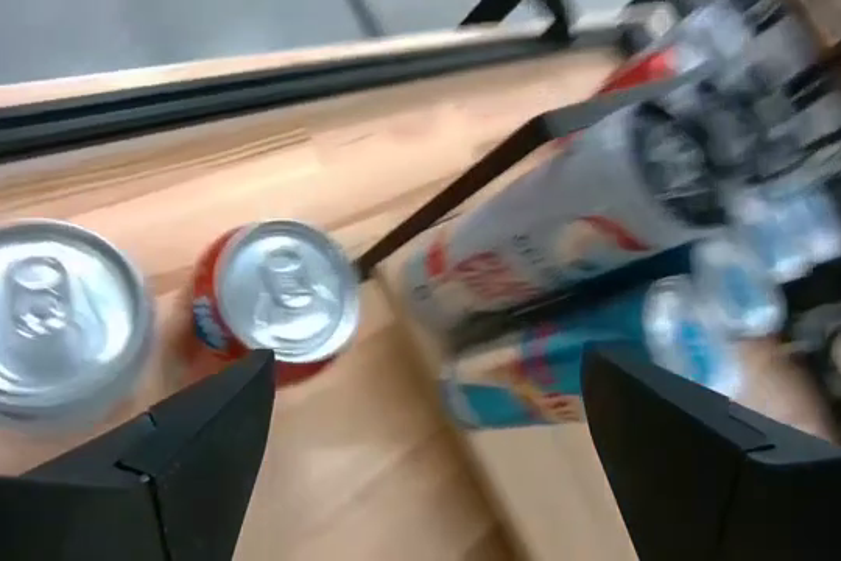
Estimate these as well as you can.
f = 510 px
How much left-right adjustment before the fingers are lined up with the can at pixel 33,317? 4.2 in to the left.
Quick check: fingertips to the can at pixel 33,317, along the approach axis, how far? 1.3 in.
